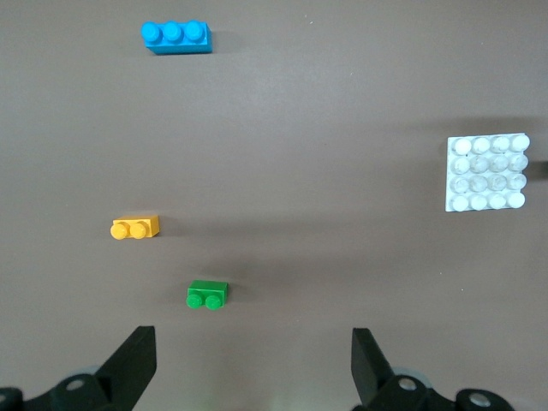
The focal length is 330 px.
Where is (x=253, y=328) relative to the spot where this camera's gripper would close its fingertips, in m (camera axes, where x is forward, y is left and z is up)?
(0.457, 0.032, -0.161)

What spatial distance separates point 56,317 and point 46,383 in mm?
142

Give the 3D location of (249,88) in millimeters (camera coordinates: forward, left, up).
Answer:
(541, 44, 197)

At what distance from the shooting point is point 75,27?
0.520 metres

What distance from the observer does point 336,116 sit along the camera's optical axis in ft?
1.808

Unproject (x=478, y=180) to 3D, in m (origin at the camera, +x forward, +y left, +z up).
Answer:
(0.555, -0.340, 0.049)

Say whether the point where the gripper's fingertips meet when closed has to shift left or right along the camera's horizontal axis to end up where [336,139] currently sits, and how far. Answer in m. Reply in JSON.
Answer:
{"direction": "right", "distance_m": 0.112}

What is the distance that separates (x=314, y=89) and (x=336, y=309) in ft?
1.287

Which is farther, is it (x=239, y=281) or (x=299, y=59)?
(x=239, y=281)

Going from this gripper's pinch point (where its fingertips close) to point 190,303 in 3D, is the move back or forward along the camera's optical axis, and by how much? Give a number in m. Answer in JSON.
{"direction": "forward", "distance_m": 0.392}

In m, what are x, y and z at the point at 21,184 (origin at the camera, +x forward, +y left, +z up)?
(0.566, 0.439, 0.043)

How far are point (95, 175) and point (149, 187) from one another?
0.094 meters

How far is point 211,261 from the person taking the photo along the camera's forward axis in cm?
59.7

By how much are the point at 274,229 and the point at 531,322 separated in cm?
51.8

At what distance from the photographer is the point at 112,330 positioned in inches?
24.43

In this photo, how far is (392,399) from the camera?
9.7 centimetres

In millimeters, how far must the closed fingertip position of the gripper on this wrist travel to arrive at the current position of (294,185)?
423

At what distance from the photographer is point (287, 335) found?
0.624 metres

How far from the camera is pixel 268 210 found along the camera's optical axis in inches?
22.82

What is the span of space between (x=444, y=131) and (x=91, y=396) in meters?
0.601

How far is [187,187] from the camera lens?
1.873 ft

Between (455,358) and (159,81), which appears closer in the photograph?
(159,81)

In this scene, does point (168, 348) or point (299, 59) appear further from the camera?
point (168, 348)

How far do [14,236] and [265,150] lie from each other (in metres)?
0.472

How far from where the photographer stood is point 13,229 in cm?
58.1
